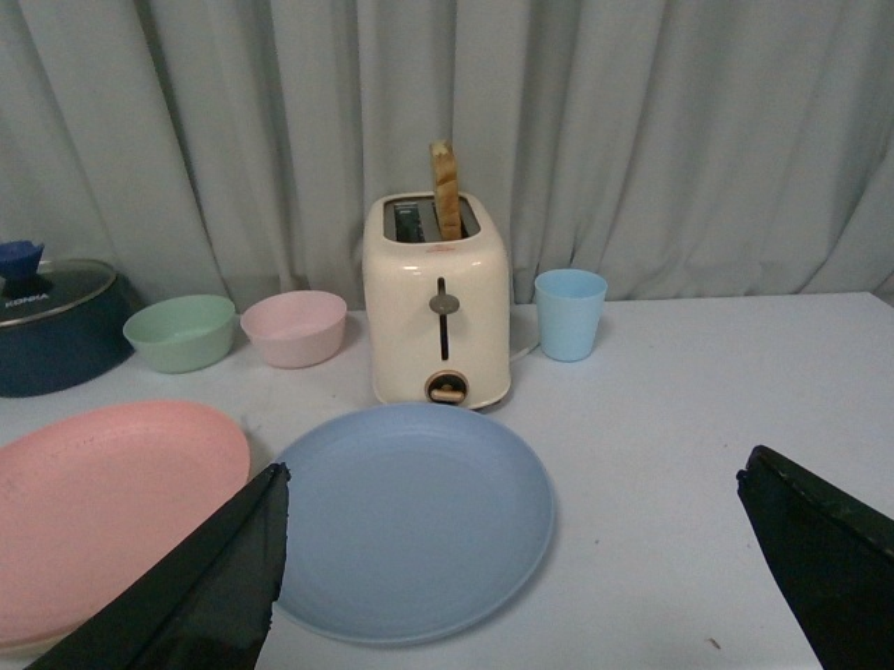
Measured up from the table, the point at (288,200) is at 16 centimeters.
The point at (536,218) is 13 centimeters above the table.
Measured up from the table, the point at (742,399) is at 0 centimeters.
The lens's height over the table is 34 centimeters.
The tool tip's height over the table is 27 centimeters.
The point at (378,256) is 16 centimeters above the table.
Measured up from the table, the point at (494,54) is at 31 centimeters.
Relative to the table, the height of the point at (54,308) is 9 centimeters.
